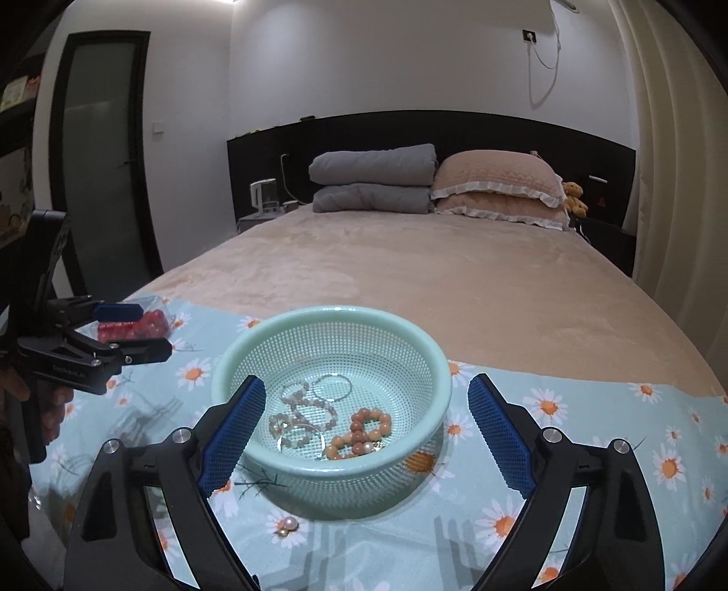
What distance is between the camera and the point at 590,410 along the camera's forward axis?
0.225 m

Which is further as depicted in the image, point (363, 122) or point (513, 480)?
point (363, 122)

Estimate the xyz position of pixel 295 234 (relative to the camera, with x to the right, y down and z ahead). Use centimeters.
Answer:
(-24.5, -24.7, 97.4)

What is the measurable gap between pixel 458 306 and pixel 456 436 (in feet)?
0.861

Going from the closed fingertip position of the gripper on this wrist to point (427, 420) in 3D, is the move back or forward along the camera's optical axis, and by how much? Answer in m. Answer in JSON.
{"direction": "forward", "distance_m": 0.053}

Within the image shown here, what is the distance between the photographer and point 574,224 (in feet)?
3.441

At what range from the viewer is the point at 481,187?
114.5cm

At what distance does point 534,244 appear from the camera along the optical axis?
31.11 inches

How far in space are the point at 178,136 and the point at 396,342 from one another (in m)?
2.160

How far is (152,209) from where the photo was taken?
1.406m

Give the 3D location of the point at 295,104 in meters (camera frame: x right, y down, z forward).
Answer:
(-0.489, -1.442, 1.621)

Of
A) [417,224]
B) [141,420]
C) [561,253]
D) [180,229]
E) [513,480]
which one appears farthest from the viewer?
[180,229]

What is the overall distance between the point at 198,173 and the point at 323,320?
210.1cm

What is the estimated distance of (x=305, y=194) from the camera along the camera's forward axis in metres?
1.852

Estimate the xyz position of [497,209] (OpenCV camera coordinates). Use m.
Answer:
(0.639, -0.442, 1.168)

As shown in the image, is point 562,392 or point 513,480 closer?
point 513,480

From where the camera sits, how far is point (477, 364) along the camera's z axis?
328 millimetres

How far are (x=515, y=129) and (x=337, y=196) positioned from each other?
3.711 ft

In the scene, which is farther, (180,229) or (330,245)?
(180,229)

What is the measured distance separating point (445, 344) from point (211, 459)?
34.4 centimetres

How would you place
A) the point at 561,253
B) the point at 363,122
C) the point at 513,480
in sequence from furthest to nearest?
the point at 363,122 → the point at 561,253 → the point at 513,480

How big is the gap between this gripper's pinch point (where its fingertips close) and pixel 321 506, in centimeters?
14.9

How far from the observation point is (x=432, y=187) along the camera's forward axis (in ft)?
4.103

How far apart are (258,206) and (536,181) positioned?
1.626 metres

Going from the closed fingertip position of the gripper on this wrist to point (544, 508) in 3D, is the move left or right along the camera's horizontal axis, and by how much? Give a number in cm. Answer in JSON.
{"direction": "right", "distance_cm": 4.3}

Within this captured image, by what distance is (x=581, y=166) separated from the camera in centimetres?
114.7

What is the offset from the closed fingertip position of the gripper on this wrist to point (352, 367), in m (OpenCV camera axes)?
(-0.013, 0.043, 0.206)
